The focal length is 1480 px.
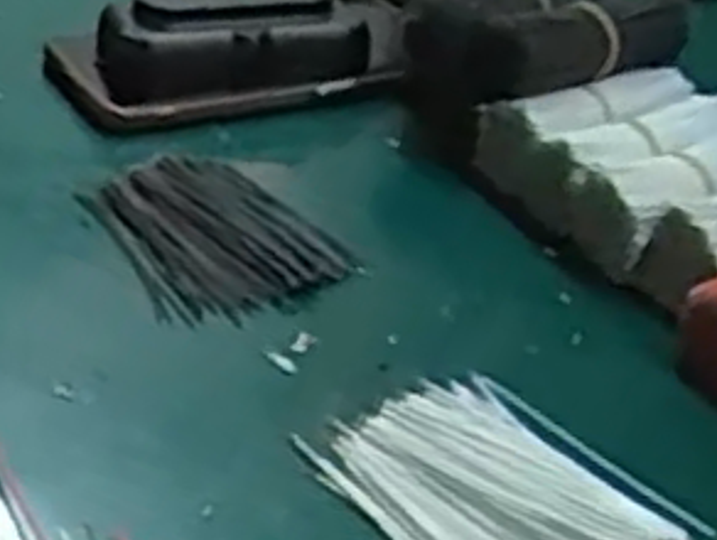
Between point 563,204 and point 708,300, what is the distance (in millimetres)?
75

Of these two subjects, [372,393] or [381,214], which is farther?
[381,214]

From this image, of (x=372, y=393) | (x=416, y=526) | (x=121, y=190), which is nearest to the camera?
(x=416, y=526)

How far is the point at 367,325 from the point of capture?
462 mm

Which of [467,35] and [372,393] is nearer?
[372,393]

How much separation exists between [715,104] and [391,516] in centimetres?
22.8

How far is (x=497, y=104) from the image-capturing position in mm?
539

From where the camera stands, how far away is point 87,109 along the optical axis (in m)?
0.576

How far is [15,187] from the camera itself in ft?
1.746

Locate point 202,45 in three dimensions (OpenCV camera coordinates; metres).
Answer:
(-0.062, -0.089, 0.581)

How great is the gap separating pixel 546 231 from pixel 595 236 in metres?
0.020

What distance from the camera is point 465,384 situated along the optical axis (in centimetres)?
43.5

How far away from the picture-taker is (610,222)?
49.7 centimetres

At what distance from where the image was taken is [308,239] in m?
0.492

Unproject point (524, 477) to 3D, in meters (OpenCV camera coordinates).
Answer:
(0.044, 0.055, 0.397)

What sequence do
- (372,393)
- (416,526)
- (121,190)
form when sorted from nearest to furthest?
(416,526)
(372,393)
(121,190)

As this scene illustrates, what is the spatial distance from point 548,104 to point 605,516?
196 mm

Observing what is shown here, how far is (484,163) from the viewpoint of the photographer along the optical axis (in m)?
0.547

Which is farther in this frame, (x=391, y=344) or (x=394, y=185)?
(x=394, y=185)

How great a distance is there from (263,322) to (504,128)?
0.133 m

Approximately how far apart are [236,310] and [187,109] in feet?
0.434

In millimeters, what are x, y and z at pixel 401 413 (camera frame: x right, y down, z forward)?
(12, 40, 419)

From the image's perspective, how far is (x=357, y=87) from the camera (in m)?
0.596
